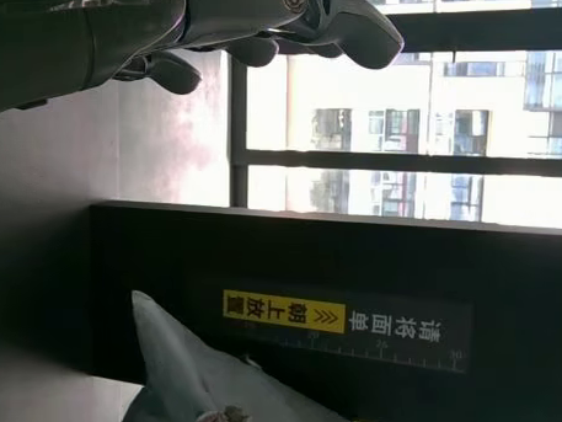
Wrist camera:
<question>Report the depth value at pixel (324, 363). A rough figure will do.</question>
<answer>approx. 38 cm</answer>
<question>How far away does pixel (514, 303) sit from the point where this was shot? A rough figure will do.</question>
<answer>approx. 34 cm</answer>
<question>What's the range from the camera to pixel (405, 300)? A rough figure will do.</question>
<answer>approx. 36 cm</answer>
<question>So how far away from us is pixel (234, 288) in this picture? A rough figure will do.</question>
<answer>approx. 39 cm</answer>
